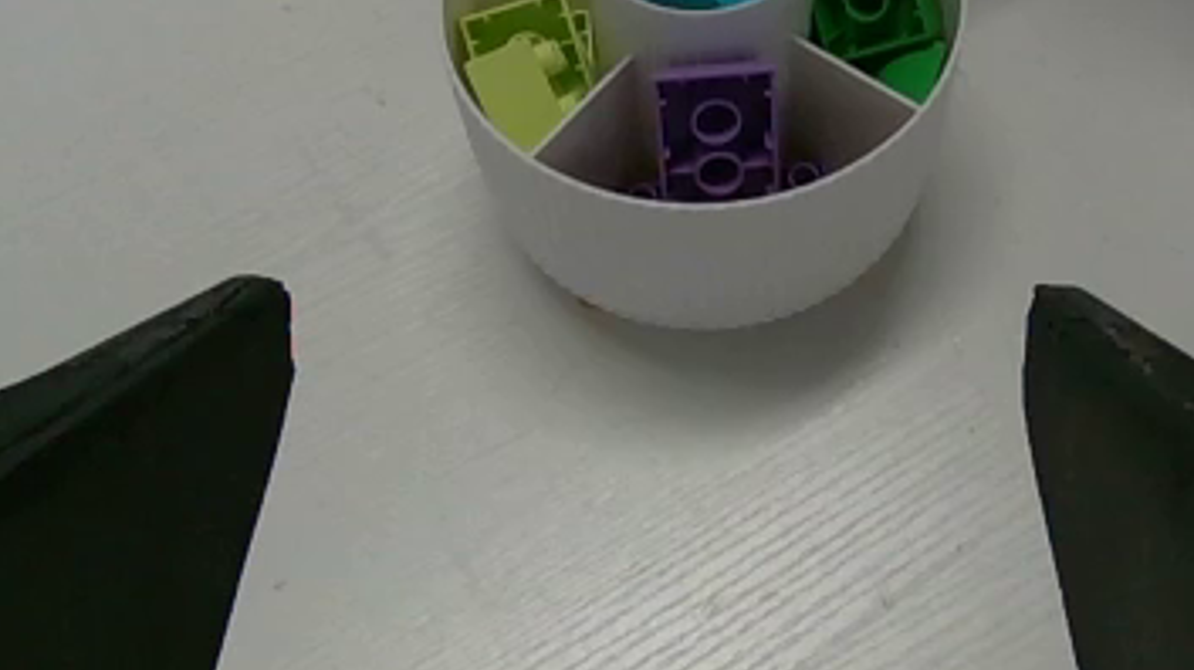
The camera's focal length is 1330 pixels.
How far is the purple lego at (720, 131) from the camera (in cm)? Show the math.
Actual size ≈ 3.0 cm
Edge pixels: (661, 134), (776, 130)
Apparent size = √((776 − 661)² + (134 − 130)²) = 115 px
Depth = focal length × actual size ÷ apparent size = 1330 × 3.0 ÷ 115 = 34.7 cm
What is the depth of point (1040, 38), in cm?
47.8
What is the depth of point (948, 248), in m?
0.432
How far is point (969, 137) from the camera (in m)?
0.456
